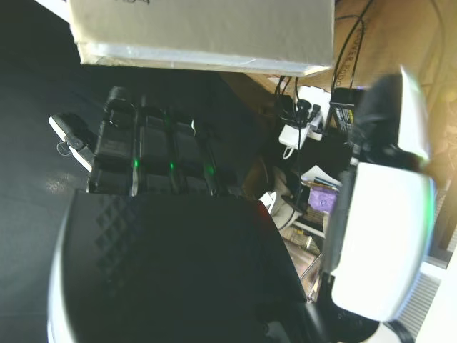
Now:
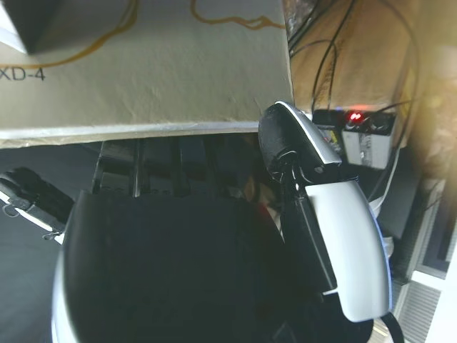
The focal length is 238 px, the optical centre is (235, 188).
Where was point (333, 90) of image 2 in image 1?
[356, 68]
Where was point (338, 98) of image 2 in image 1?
[361, 78]
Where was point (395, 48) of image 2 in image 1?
[424, 30]
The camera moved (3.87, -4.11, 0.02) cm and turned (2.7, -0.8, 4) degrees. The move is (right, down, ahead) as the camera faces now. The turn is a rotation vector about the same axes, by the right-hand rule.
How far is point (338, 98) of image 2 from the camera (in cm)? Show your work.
Same point in image 1: (361, 78)
Lens distortion: small
With the camera's turn undone = (361, 78) rotated by (-2.7, 0.8, -4) degrees = (355, 82)
Parallax in x = 355 - 338 = 17 px
Pixels from centre = 355 - 235 = 120 px
Depth = (focal length * move right - pixels from centre * move ahead) / parallax = (238 * 3.87 - 120 * 0.02) / 17 = (921.06 - 2.4) / 17 = 918.66 / 17 = 54.0 cm
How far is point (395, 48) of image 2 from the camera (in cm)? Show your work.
Same point in image 1: (424, 30)
Lens distortion: too large to triangulate
Depth ~ 47.4 cm
